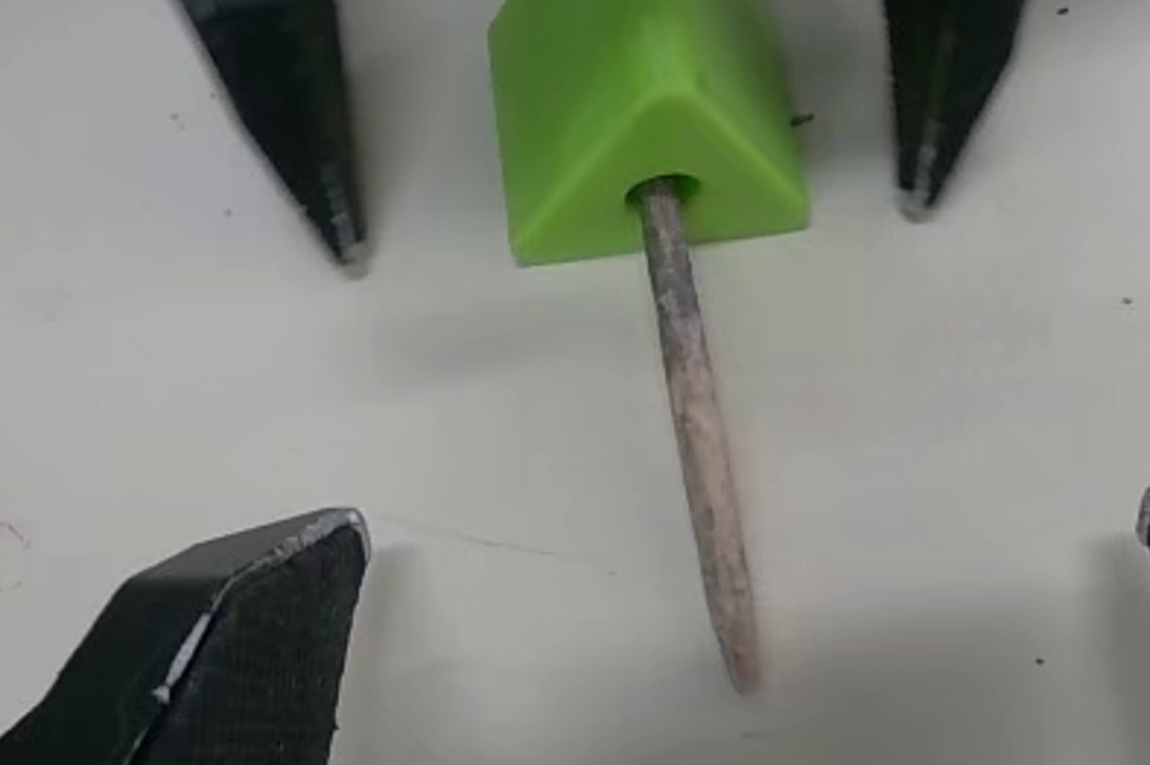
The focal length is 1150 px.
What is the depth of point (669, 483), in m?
0.115
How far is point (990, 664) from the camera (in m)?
0.109
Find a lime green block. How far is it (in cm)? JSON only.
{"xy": [637, 68], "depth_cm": 10.0}
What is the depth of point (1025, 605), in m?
0.111
